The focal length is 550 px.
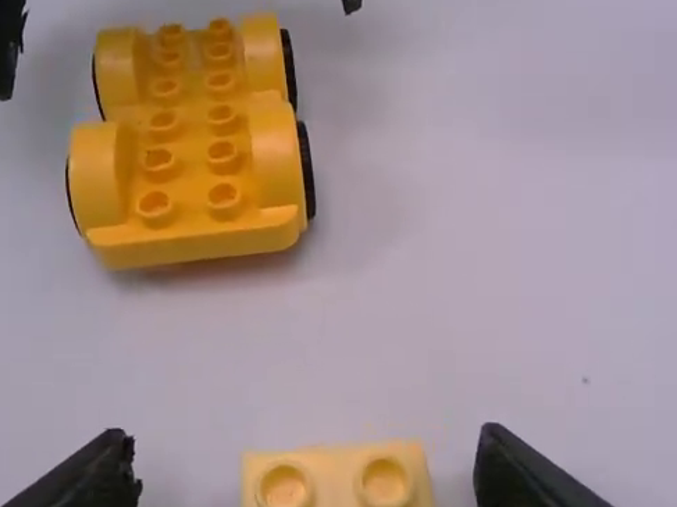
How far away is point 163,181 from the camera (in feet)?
0.445

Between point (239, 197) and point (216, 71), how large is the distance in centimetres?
5.7

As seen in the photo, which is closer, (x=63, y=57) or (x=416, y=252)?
(x=416, y=252)

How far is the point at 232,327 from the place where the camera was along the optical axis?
0.443ft

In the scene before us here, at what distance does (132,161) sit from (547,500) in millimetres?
117

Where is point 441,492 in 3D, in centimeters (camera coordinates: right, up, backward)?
(2.1, -4.8, -11.0)

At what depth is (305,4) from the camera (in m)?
0.239

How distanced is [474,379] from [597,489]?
3.1cm

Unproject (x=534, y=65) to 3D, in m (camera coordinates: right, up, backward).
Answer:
(0.072, 0.069, -0.206)

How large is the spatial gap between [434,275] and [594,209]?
53 millimetres

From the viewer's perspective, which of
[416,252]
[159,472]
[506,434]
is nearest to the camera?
[506,434]

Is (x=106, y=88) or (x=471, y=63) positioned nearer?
(x=106, y=88)

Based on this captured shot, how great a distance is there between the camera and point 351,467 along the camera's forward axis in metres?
0.090

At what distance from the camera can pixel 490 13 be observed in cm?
23.1

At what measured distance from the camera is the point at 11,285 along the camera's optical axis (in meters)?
0.143

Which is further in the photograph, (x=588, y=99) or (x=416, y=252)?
(x=588, y=99)

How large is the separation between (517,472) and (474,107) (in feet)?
0.460

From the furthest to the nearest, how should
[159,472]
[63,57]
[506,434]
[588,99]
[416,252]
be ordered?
1. [63,57]
2. [588,99]
3. [416,252]
4. [159,472]
5. [506,434]

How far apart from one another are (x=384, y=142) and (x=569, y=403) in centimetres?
9.6

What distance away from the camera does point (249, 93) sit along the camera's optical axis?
161 millimetres

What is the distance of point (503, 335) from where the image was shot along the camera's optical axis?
133 mm

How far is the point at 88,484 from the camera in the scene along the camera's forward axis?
7.3 centimetres

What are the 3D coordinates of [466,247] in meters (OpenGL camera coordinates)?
(0.034, 0.001, -0.151)
